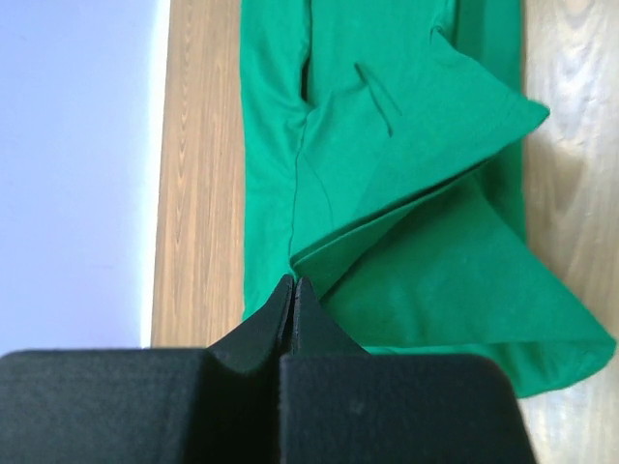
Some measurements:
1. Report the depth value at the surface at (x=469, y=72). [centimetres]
24.0 cm
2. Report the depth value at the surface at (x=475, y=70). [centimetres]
23.7 cm
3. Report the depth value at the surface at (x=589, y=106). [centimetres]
21.9 cm
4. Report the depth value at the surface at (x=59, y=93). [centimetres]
49.2 cm
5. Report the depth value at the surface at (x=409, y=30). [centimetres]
29.5 cm
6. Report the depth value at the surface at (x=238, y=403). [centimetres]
4.9 cm
